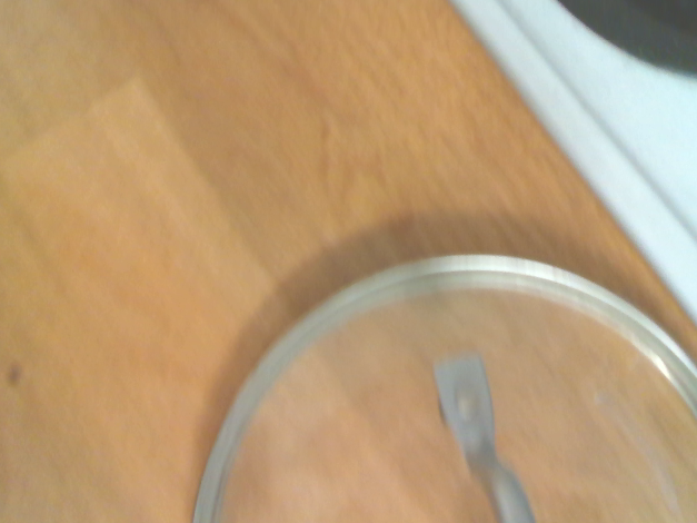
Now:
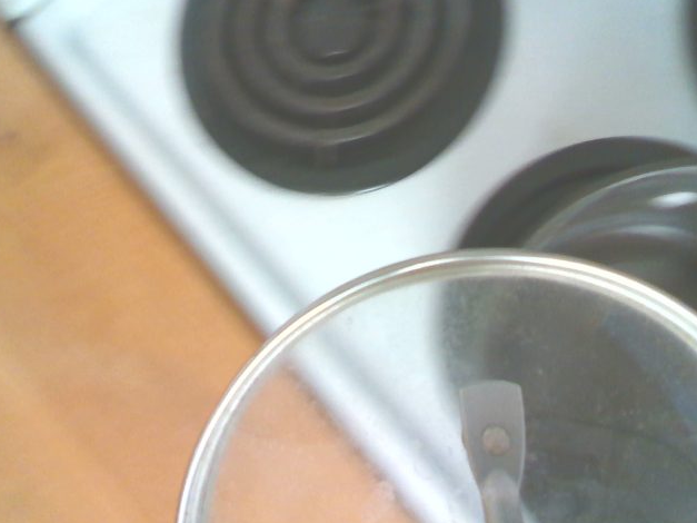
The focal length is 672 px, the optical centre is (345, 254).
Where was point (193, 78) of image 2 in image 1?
out of view
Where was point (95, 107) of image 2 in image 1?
out of view
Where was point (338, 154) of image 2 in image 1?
out of view
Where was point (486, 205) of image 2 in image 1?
out of view
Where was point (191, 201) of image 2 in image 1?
[544, 65]
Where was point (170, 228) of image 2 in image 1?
[512, 99]
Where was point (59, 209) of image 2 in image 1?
[341, 43]
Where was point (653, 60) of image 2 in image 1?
out of view
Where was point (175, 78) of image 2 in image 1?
out of view
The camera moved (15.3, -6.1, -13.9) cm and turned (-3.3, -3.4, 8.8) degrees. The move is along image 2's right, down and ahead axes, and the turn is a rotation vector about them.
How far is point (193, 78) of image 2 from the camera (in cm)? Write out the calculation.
Same point in image 1: out of view, so can't triangulate
Estimated depth ≈ 36.9 cm
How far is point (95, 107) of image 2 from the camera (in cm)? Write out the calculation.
Same point in image 1: out of view, so can't triangulate
Estimated depth ≈ 37.3 cm
